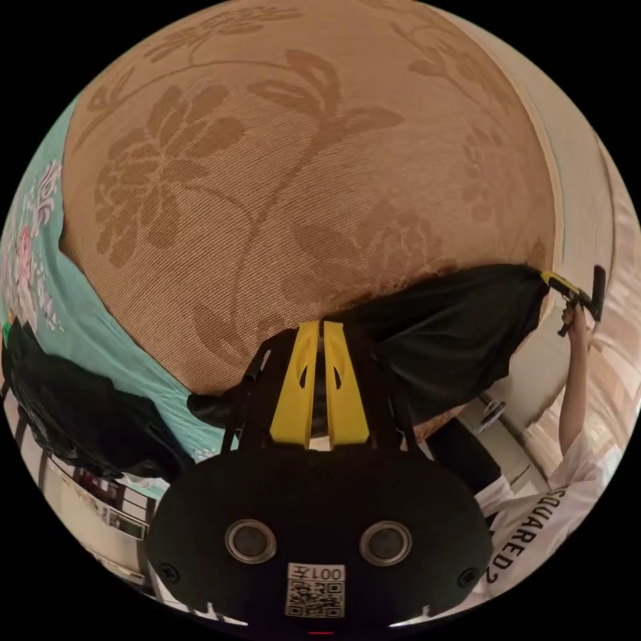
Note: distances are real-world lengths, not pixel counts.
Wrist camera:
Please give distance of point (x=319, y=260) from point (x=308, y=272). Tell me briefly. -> Point (x=319, y=260) and point (x=308, y=272) are 1.4 cm apart.
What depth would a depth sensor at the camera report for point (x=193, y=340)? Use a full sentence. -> In this image, the depth of point (x=193, y=340) is roughly 15.9 cm.
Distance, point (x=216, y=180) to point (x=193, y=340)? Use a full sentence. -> Measured in 3D, the distance from point (x=216, y=180) to point (x=193, y=340) is 14.6 cm.
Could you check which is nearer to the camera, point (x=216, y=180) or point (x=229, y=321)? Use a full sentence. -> Of point (x=216, y=180) and point (x=229, y=321), the one in front from the camera's view is point (x=216, y=180).
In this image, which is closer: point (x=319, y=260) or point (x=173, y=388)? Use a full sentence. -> Comparing point (x=319, y=260) and point (x=173, y=388), the smaller distance from the camera belongs to point (x=319, y=260).
